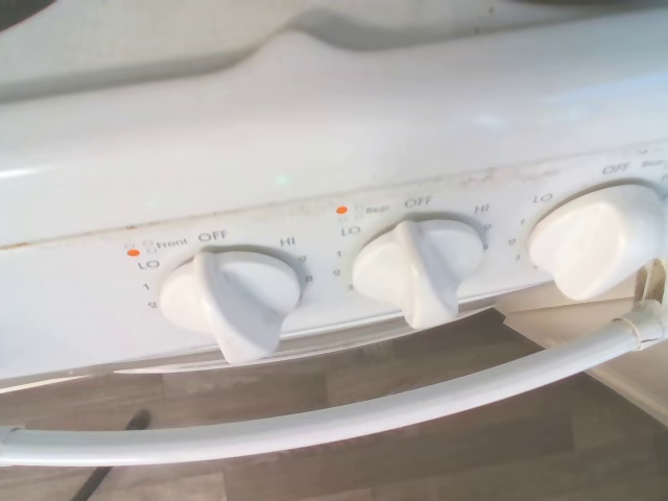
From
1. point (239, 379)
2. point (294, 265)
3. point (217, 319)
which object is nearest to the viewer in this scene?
point (217, 319)

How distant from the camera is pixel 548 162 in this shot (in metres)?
0.209

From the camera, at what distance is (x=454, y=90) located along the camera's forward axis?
0.600ft

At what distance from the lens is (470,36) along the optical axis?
197 millimetres

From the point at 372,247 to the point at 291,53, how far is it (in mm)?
74

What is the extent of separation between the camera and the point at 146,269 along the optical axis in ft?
0.711

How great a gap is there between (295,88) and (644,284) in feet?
0.790

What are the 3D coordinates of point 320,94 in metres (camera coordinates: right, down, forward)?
(-0.006, -0.046, 0.179)

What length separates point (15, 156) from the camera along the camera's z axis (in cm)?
17.3

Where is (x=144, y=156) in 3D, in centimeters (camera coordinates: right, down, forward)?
(-5.6, -2.8, 17.7)

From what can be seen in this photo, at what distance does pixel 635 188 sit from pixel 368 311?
4.53 inches

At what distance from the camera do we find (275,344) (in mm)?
236

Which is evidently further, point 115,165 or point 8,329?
point 8,329

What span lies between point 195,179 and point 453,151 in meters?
0.079

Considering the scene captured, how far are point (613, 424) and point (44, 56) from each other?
1.171 m

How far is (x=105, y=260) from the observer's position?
20.8 cm

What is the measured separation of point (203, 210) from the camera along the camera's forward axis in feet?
0.636

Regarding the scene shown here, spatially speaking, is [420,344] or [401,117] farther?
[420,344]

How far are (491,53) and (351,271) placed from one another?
0.095 meters

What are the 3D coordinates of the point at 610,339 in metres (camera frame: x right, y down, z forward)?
(0.139, 0.044, 0.327)

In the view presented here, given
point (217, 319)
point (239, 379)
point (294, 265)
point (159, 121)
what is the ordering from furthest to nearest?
1. point (239, 379)
2. point (294, 265)
3. point (217, 319)
4. point (159, 121)

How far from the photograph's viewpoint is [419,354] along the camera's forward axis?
44.32 inches
